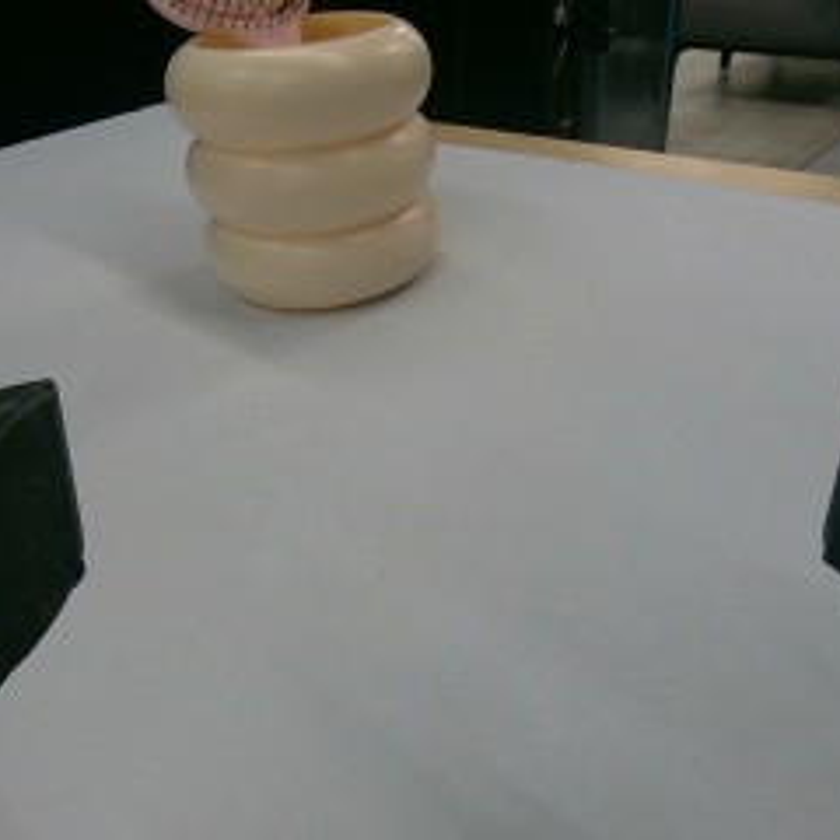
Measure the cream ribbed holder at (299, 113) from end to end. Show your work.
True size ≈ 9.5 cm
Endpoints: (293, 47), (340, 306)
Size in the image = √((340 − 293)² + (306 − 47)²) = 263 px
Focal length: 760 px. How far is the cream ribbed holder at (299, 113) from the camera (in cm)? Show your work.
Distance from the camera = focal length × true size ÷ size in the image = 760 × 9.5 ÷ 263 = 27.5 cm
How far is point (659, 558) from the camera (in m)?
0.187
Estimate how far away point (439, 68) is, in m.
1.351
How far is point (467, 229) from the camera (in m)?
0.375
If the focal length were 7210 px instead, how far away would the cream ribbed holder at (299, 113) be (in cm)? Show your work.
Distance from the camera = focal length × true size ÷ size in the image = 7210 × 9.5 ÷ 263 = 260.4 cm
